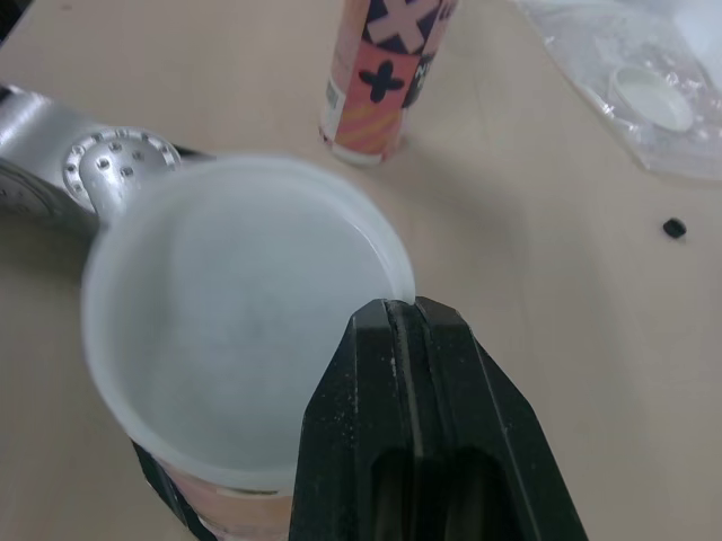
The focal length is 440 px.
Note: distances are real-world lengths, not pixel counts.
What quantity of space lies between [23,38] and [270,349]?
34.2 centimetres

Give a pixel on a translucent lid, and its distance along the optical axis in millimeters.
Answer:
(243,372), 103 millimeters

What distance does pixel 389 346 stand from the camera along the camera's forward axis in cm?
6.9

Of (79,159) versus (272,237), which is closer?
(272,237)

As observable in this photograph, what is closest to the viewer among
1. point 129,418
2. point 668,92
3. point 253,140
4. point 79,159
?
point 129,418

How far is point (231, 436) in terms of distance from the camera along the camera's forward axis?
9.4 cm

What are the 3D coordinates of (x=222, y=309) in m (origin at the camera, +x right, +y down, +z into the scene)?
(-0.033, 0.008, 0.106)

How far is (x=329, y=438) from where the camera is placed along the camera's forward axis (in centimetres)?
5.8

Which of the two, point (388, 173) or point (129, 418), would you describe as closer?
point (129, 418)

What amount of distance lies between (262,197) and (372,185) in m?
0.219

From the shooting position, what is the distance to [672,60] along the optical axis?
56.5 cm

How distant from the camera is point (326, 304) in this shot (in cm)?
10.7

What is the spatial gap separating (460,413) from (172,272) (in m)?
0.077

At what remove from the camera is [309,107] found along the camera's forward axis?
344 mm

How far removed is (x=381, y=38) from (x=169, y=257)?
0.213 metres

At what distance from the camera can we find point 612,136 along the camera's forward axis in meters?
0.453

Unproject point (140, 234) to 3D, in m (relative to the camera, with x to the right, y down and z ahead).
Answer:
(-0.051, -0.009, 0.101)

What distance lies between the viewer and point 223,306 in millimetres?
107
